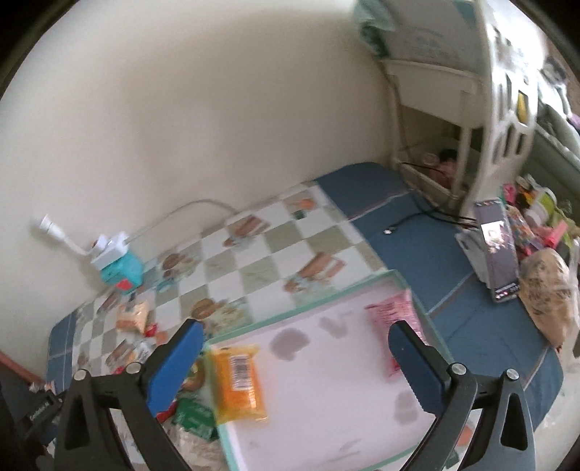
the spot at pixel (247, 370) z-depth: 24.2 cm
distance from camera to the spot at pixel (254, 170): 45.2 cm
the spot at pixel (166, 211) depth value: 42.2 cm
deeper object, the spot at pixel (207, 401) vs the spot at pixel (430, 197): The spot at pixel (430, 197)
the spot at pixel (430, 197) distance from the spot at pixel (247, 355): 45.5 cm
